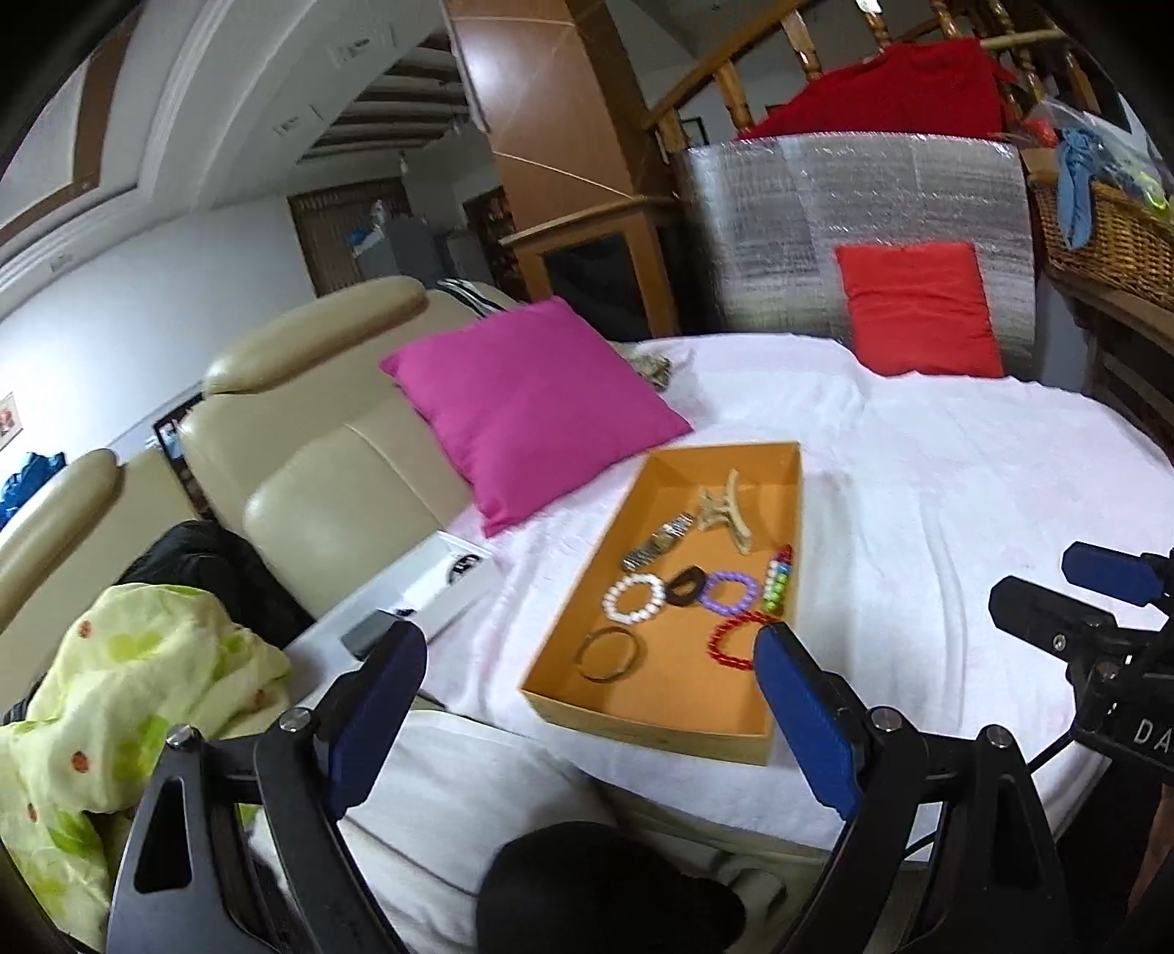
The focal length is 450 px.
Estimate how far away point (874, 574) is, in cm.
37.5
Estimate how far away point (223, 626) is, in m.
0.345
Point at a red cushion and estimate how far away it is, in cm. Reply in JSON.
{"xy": [919, 310], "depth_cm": 77.6}
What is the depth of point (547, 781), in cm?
36.7
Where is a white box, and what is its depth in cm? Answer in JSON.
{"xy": [417, 584], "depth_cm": 60.2}
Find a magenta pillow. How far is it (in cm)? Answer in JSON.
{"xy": [532, 405], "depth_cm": 66.2}
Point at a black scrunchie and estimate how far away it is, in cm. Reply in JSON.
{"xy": [682, 591], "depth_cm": 44.1}
